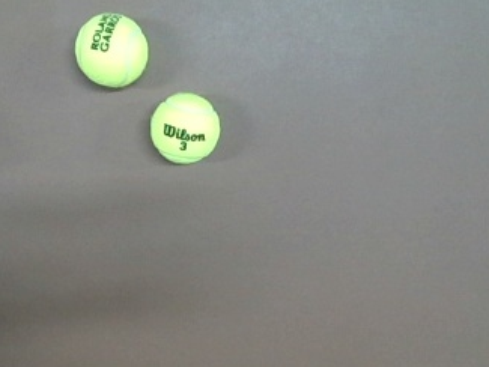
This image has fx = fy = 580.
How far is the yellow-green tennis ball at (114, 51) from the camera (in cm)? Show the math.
Physical size ≈ 6.6 cm
Opposite edges: (75, 51), (148, 51)
Apparent size = 148 − 75 = 73 px
Depth = focal length × physical size / apparent size = 580 × 6.6 / 73 = 52.4 cm
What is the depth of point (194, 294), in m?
0.653
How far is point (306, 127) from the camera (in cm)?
60.5
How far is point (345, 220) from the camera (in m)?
0.631
